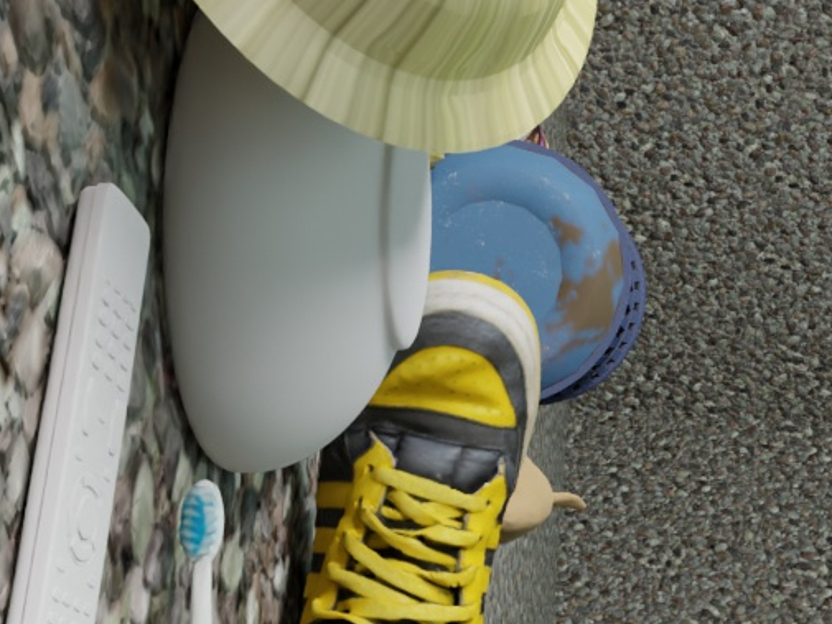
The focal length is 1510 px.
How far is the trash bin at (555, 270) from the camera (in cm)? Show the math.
Opposite edges: (449, 154), (622, 361)
Actual size ~ 14.6 cm
Apparent size = sqrt((622 - 449)**2 + (361 - 154)**2) = 270 px
Distance = focal length * actual size / apparent size = 1510 * 14.6 / 270 = 81.7 cm
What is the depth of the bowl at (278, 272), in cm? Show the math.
Opposite edges: (223, 35), (223, 469)
Actual size ~ 15.2 cm
Apparent size = 469 - 35 = 434 px
Distance = focal length * actual size / apparent size = 1510 * 15.2 / 434 = 52.9 cm
